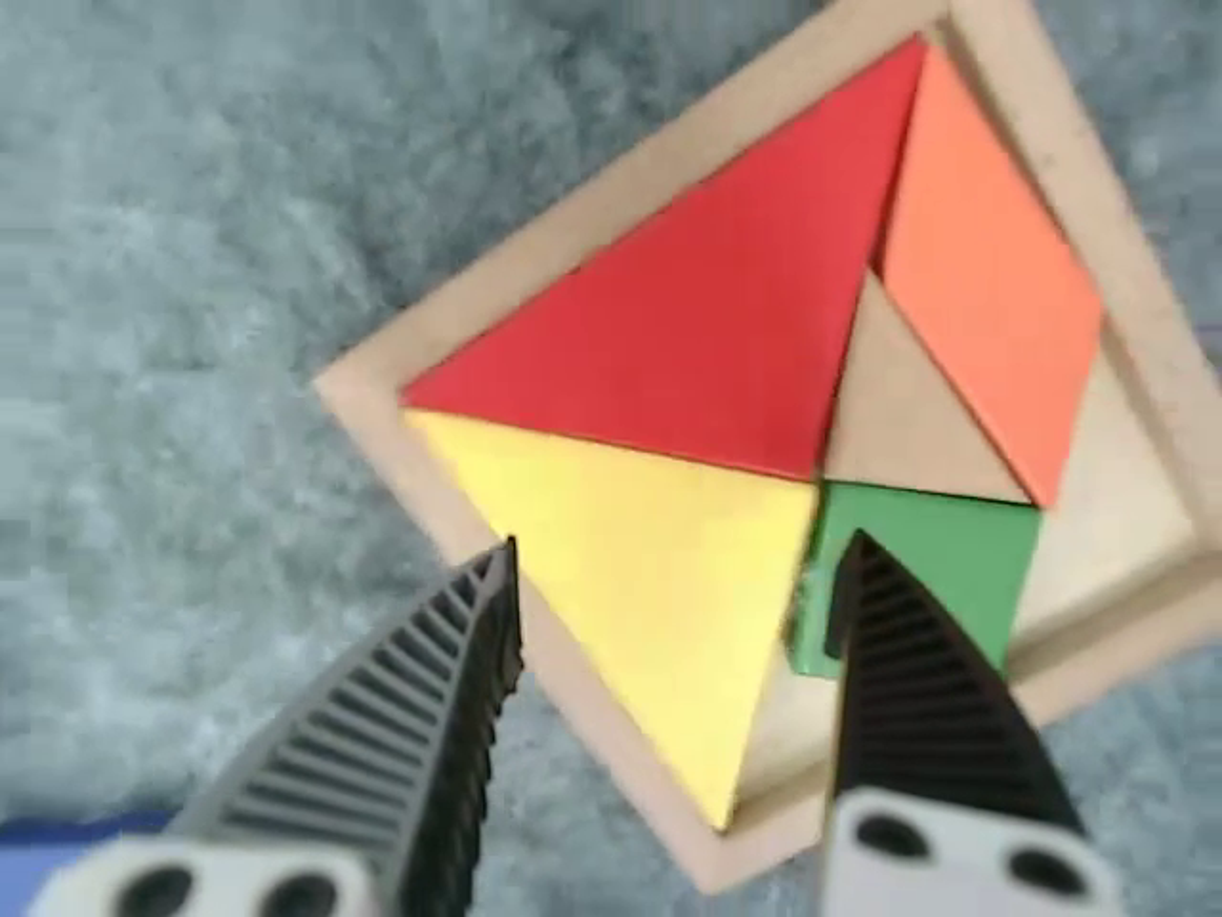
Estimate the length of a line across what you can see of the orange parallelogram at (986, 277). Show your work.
Physical size ≈ 2.4 cm
Edge pixels: (911, 326), (1057, 231)
Size in pixels = sqrt((1057 - 911)^2 + (326 - 231)^2) = 174 px
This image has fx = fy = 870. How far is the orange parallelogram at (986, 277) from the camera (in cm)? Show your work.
Distance = focal length * physical size / size in pixels = 870 * 2.4 / 174 = 12.0 cm
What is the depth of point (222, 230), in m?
0.125
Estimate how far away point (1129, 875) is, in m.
0.164
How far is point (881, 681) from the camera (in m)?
0.093
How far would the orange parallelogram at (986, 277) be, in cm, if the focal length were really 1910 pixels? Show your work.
Distance = focal length * physical size / size in pixels = 1910 * 2.4 / 174 = 26.3 cm
